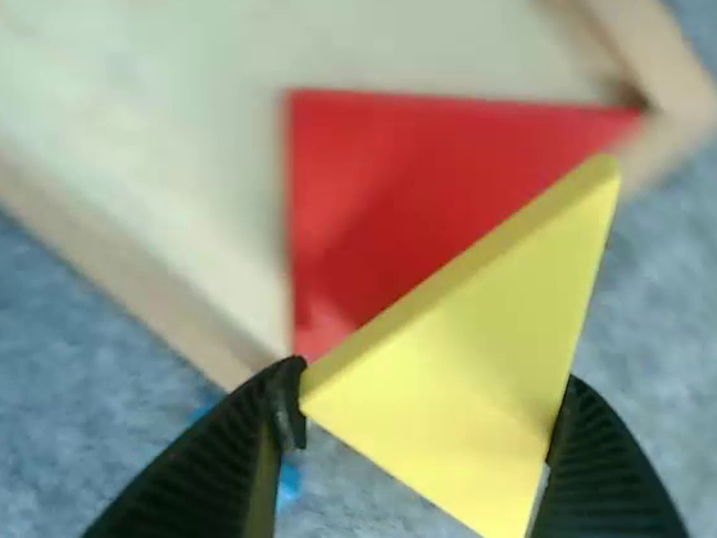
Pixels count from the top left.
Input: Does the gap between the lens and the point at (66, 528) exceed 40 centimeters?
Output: no
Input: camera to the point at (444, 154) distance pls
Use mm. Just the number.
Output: 114
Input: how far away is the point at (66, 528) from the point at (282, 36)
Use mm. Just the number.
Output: 156
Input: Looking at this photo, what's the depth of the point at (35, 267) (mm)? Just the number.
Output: 138
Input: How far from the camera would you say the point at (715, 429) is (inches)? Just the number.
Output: 5.9
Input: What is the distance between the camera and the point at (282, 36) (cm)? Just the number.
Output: 11.2
